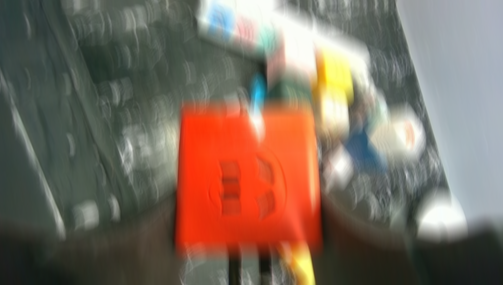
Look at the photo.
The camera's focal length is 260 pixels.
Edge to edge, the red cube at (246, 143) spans 58 millimeters.
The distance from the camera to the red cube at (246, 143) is 108 millimeters.
